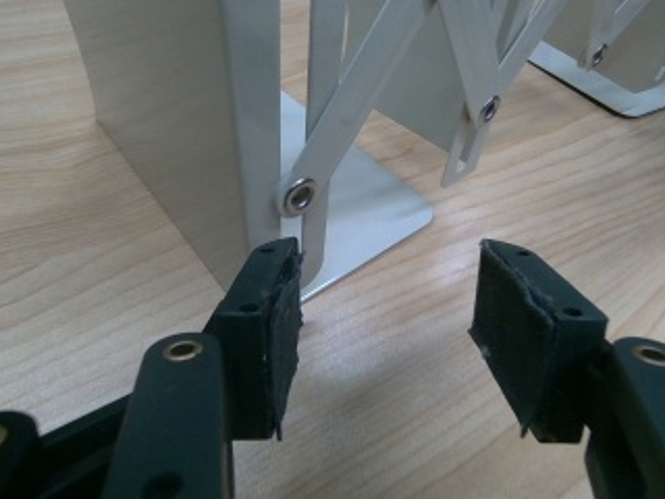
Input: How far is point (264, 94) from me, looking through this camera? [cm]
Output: 10.0 centimetres.
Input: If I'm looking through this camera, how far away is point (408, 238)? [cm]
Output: 17.3 centimetres.
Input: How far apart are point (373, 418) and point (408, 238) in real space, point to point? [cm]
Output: 7.2 centimetres.
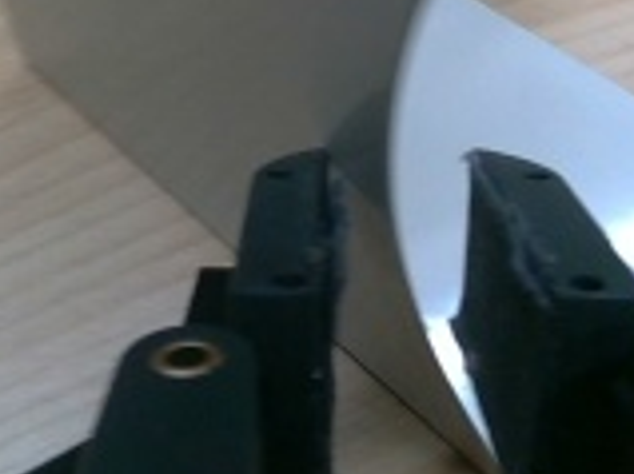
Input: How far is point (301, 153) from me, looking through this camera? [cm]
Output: 10.0 centimetres.
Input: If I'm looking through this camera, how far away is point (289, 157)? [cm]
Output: 10.0 centimetres.
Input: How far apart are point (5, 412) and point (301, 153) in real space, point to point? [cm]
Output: 7.2 centimetres.
